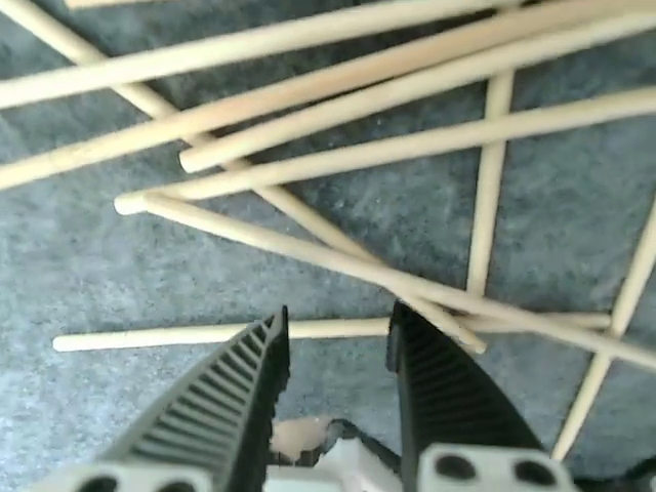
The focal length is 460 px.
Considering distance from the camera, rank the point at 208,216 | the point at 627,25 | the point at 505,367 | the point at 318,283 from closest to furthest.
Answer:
the point at 627,25 → the point at 208,216 → the point at 318,283 → the point at 505,367

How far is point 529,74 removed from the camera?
0.115 meters

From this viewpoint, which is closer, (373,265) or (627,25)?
(627,25)

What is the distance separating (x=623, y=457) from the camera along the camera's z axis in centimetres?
21.7

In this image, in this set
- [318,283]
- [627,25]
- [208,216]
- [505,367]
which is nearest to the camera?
[627,25]

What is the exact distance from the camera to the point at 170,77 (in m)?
0.114

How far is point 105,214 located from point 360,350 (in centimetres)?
9.8

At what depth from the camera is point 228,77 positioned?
0.375 ft

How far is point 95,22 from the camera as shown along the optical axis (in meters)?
0.107

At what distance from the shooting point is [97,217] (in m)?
0.138

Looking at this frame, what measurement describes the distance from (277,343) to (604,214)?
103mm

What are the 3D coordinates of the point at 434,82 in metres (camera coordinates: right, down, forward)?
(0.025, -0.038, 0.108)

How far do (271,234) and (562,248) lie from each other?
9.1 centimetres

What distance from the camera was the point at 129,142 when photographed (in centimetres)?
12.0

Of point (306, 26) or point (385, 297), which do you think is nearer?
point (306, 26)

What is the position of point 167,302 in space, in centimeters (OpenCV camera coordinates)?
(-5.4, 1.9, 15.8)

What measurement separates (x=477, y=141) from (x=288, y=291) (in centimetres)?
7.5

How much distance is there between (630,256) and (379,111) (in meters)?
0.095

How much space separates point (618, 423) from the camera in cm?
20.0

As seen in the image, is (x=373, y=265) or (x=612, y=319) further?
(x=612, y=319)

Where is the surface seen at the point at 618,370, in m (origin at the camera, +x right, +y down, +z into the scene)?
(0.113, 0.048, 0.180)

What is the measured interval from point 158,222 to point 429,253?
84mm

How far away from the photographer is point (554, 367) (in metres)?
0.178
